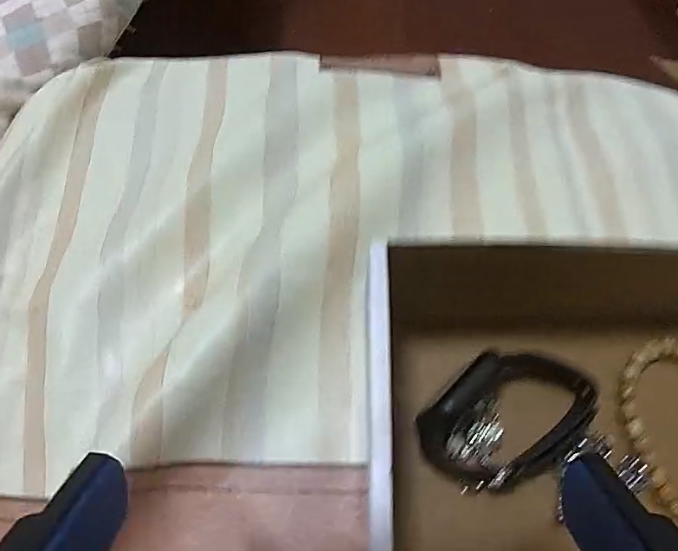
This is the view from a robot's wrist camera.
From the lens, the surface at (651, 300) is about 203 mm away.
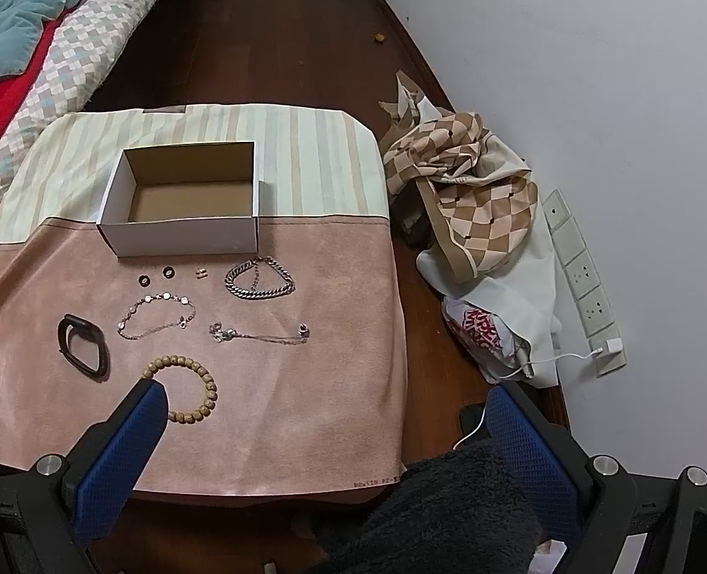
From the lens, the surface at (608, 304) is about 684 mm away.
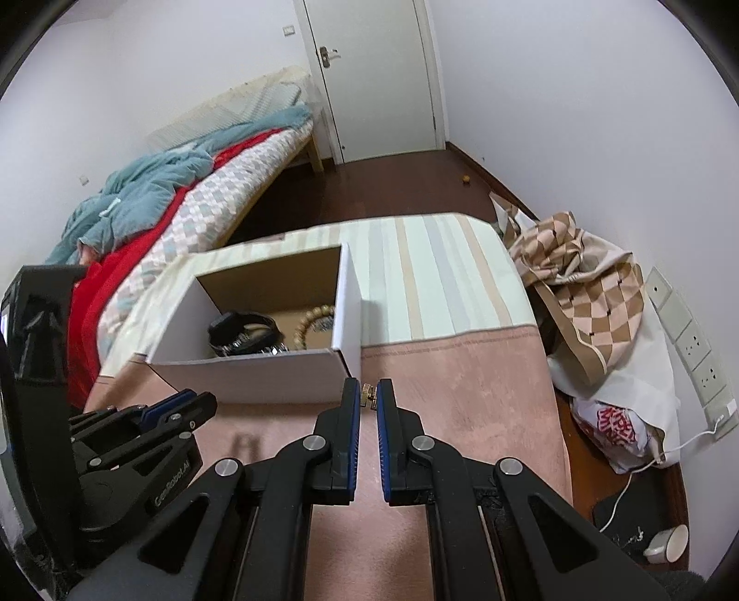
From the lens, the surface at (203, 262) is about 433 mm away.
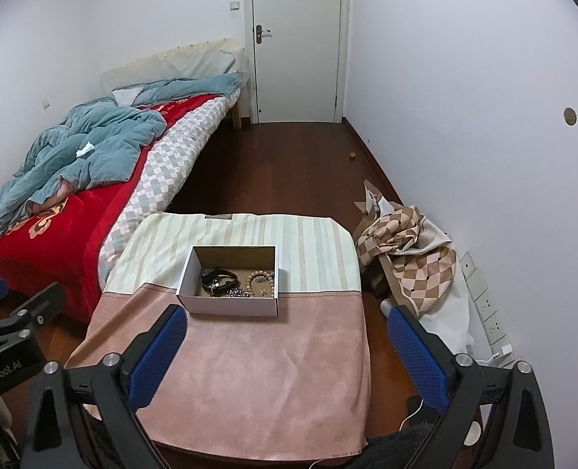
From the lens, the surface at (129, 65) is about 1621 mm away.
